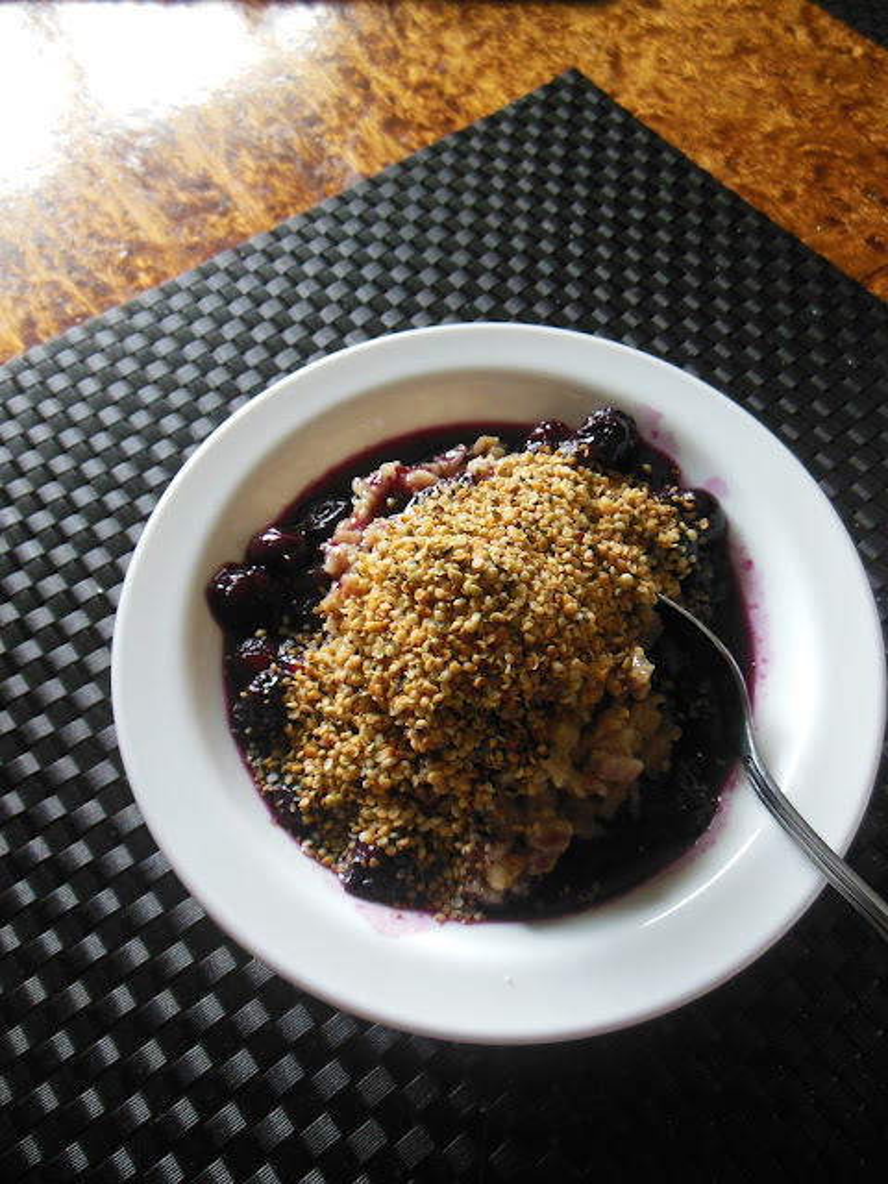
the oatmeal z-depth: 330mm
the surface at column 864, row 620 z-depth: 343mm
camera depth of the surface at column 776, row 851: 322mm
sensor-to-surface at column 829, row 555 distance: 352mm
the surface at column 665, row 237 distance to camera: 479mm
